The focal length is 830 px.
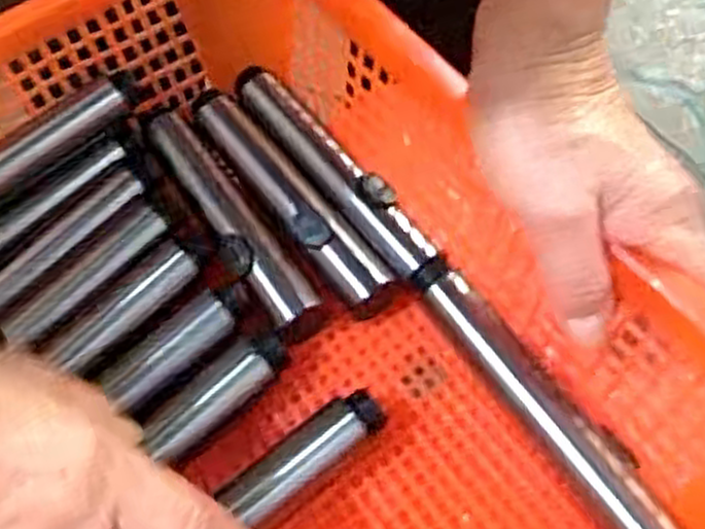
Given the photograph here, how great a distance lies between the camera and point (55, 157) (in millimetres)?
402

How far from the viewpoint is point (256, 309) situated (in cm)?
37.3

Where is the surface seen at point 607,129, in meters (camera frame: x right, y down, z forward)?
(0.088, -0.047, 0.285)

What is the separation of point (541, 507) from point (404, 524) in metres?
0.055

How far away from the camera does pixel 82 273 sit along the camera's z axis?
1.258 feet

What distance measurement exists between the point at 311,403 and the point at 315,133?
13.5 cm

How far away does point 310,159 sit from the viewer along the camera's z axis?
0.411 m

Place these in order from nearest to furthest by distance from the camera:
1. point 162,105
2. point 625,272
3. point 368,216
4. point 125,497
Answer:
point 125,497 < point 625,272 < point 368,216 < point 162,105

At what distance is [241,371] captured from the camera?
35.8 cm

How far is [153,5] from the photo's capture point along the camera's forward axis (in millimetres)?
404

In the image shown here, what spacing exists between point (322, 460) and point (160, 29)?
0.229 metres

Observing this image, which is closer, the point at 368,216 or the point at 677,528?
the point at 677,528

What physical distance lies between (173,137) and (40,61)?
0.074m

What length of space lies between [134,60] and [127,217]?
8.9 cm

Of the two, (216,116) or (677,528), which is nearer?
(677,528)

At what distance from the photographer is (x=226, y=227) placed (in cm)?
39.3

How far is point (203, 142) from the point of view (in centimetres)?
42.3

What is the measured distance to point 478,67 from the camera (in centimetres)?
30.3

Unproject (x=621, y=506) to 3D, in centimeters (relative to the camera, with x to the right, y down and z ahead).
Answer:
(10.1, 9.1, 32.5)

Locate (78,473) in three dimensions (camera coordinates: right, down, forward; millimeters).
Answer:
(-83, 63, 257)

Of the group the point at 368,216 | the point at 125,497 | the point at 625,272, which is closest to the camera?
the point at 125,497

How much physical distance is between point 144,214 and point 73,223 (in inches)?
1.42

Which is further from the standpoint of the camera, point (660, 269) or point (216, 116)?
point (216, 116)
